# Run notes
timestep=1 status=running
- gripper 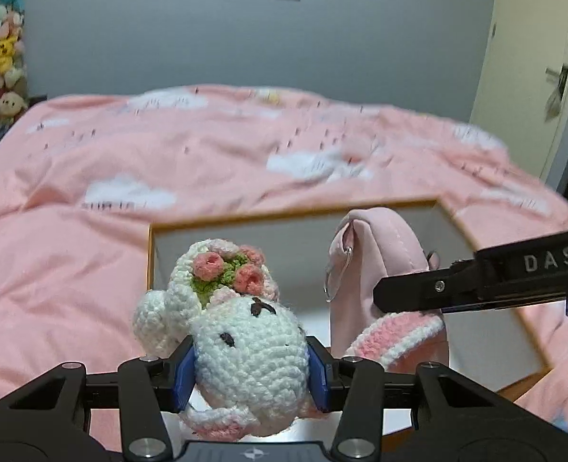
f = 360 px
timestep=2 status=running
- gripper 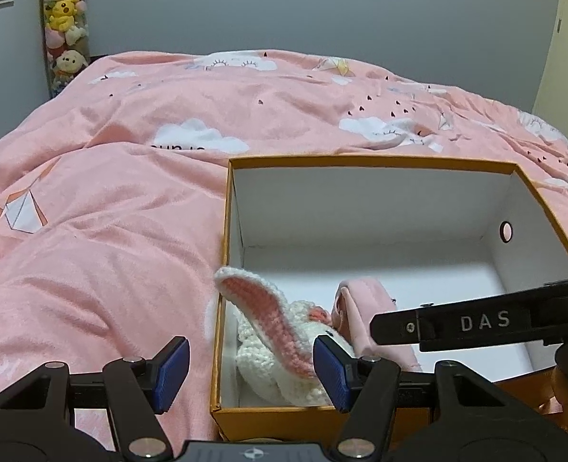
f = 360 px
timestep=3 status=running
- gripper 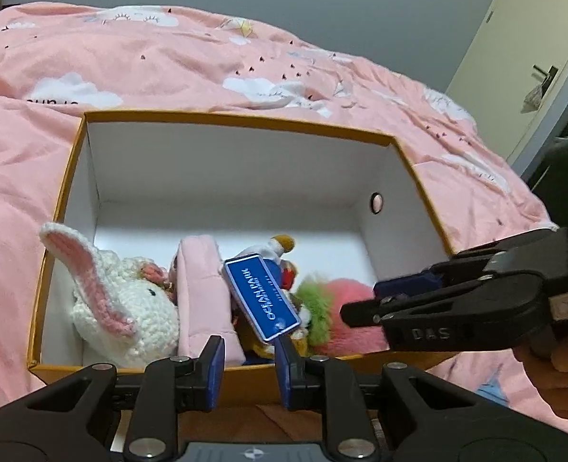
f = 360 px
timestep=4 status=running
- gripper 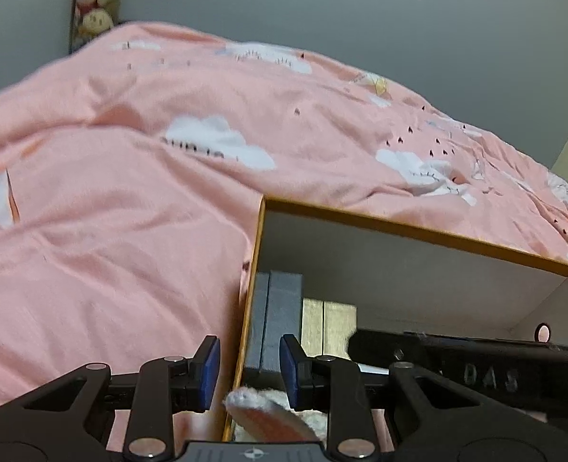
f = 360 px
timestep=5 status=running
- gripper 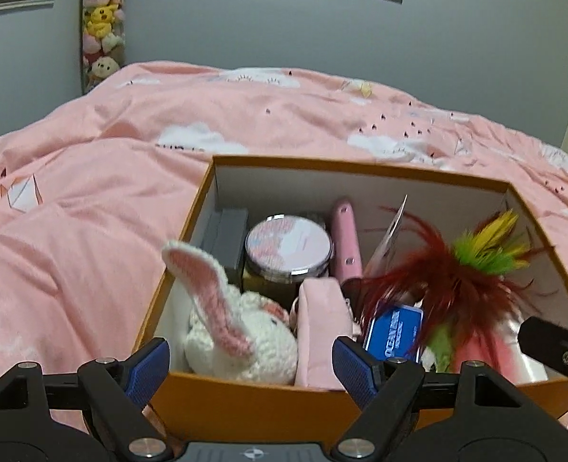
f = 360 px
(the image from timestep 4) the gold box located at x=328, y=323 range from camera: 242 millimeters
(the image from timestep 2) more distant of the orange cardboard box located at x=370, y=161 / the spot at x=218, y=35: the spot at x=218, y=35
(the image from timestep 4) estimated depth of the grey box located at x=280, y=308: 225 millimeters
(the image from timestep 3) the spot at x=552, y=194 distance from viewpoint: 1747 millimeters
